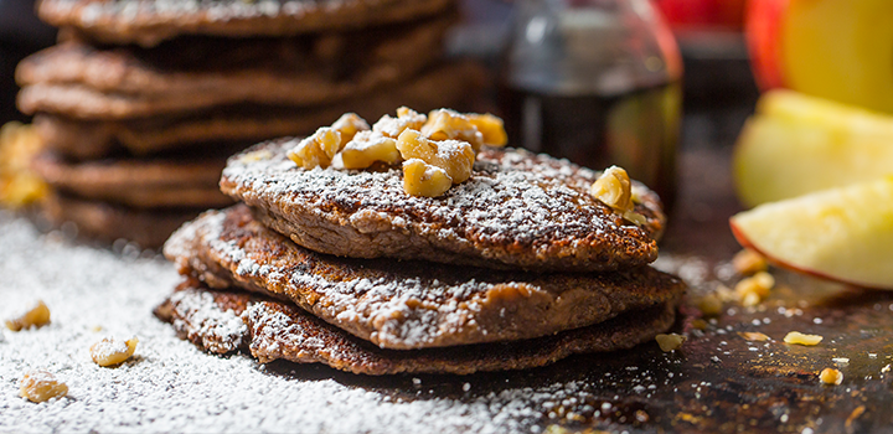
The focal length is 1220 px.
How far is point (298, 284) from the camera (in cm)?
24.6
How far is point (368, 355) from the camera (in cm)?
23.9
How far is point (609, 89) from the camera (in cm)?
34.2
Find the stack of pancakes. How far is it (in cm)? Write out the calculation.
Location: (417, 265)
Edges: (164, 251), (681, 284)
Size in pixels = sqrt((681 - 164)**2 + (284 - 251)**2) = 518 px
Physical size ~ 10.4 cm
Distance = focal length * physical size / size in pixels = 1220 * 10.4 / 518 = 24.5 cm
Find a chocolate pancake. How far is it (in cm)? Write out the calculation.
Location: (367, 357)
Edges: (155, 313), (661, 331)
Size in pixels = sqrt((661 - 155)**2 + (331 - 313)**2) = 506 px
Physical size ~ 10.3 cm
Distance = focal length * physical size / size in pixels = 1220 * 10.3 / 506 = 24.8 cm
